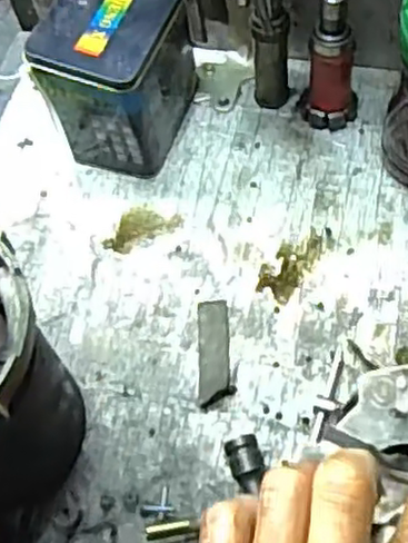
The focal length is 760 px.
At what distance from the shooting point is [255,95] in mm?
694

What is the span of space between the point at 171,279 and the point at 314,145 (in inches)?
6.96

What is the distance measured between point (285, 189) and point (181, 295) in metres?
0.13

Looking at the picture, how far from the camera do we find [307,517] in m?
0.30

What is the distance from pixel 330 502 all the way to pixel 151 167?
1.395 ft

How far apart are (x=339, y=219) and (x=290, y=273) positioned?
2.50 inches

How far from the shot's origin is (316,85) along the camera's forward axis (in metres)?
0.64

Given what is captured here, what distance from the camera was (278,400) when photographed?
56.9cm

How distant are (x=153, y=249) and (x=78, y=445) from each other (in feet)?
0.54

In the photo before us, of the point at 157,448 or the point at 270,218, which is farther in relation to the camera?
the point at 270,218

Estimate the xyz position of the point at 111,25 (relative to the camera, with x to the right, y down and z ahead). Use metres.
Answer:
(-0.074, -0.197, 0.587)

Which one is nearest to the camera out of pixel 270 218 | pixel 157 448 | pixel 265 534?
pixel 265 534

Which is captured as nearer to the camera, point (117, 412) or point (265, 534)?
point (265, 534)

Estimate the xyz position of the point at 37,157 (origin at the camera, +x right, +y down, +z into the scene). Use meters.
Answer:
(-0.153, -0.106, 0.693)

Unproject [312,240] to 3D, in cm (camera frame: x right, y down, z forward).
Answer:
(8.9, -2.6, 62.3)

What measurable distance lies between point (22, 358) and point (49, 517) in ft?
0.55

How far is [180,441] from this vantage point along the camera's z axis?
564 mm

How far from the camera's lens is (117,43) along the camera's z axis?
1.884 ft

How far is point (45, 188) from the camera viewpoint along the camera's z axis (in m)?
0.68

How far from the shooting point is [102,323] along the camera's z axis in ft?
2.01

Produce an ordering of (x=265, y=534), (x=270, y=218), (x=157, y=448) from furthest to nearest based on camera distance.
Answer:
(x=270, y=218)
(x=157, y=448)
(x=265, y=534)

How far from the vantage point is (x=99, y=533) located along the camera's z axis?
542mm
